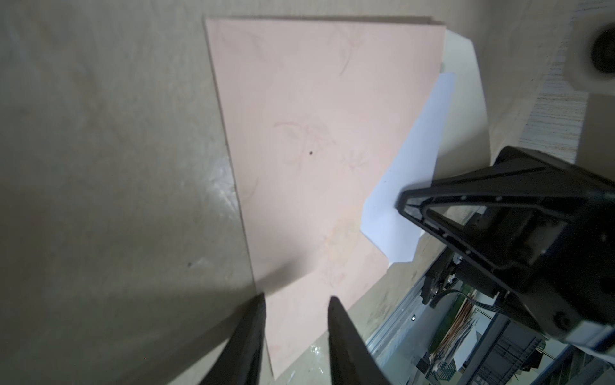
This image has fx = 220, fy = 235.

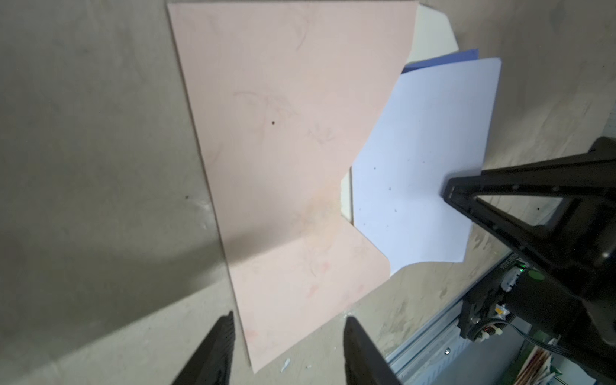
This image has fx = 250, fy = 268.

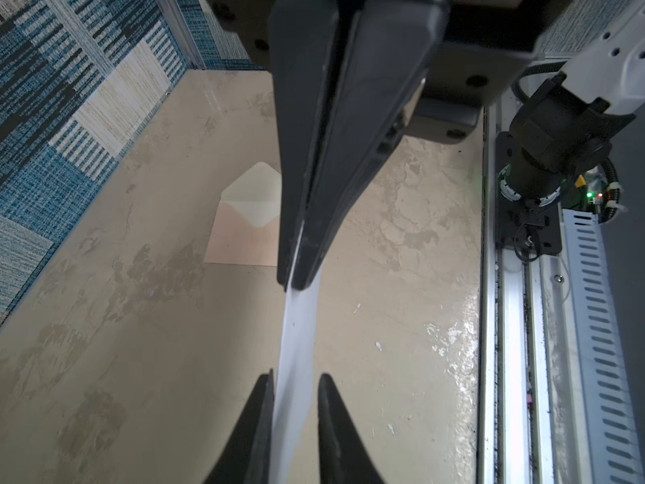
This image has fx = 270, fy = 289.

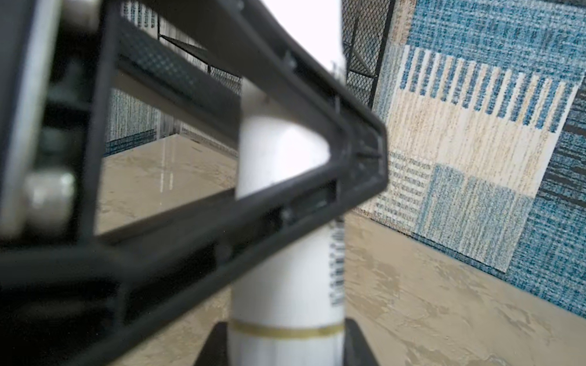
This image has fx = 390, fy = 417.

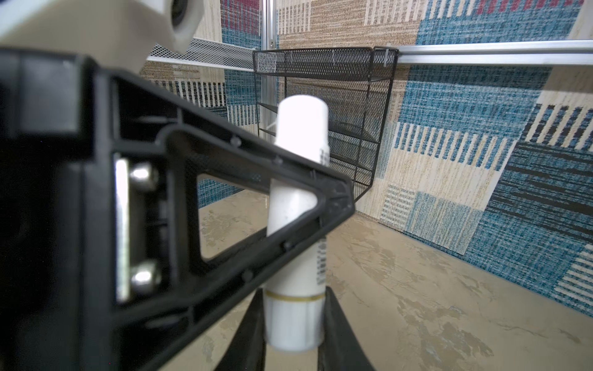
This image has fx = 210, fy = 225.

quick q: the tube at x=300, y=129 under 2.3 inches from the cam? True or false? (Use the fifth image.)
False.
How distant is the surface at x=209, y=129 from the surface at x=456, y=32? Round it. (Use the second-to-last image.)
Approx. 20 inches.
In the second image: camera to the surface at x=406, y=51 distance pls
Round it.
Approx. 5 inches.
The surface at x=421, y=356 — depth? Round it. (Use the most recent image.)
Approx. 11 inches.
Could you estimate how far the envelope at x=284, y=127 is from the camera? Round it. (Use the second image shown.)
Approx. 4 inches.
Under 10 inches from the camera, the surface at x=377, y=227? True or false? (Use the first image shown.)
True.
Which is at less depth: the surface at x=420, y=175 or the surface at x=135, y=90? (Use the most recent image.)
The surface at x=135, y=90.
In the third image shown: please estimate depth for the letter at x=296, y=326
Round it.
Approx. 4 inches.
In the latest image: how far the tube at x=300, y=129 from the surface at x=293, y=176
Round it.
Approx. 1 inch.
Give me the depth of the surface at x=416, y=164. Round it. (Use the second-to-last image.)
Approx. 23 inches.
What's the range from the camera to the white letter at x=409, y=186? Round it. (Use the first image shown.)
Approx. 6 inches.
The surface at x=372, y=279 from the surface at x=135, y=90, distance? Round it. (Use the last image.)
Approx. 18 inches.
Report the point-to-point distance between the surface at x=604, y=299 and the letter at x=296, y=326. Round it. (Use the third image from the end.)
Approx. 17 inches.
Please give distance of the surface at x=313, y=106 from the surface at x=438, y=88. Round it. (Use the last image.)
Approx. 19 inches.
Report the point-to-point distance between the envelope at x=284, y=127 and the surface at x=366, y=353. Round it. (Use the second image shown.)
Approx. 3 inches.
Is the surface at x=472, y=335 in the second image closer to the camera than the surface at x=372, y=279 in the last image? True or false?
True.
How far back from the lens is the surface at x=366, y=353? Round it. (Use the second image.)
Approx. 3 inches.
